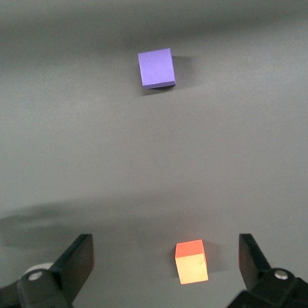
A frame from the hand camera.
Quick check: the orange block @ column 190, row 260 wider than 100 mm?
no
